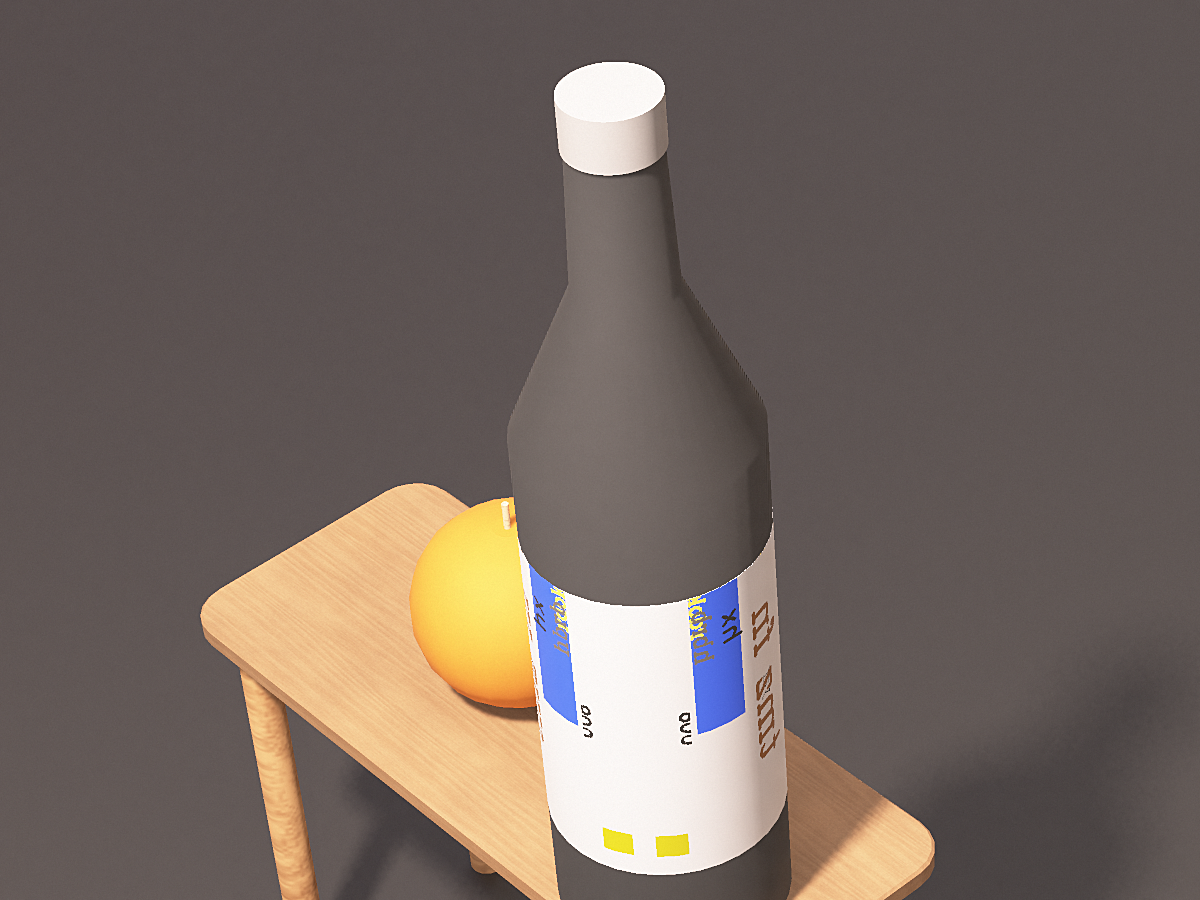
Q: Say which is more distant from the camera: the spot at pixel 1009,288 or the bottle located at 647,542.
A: spot at pixel 1009,288
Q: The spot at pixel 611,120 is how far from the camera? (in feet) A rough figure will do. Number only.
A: 3
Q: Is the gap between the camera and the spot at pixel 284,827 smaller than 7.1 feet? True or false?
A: True.
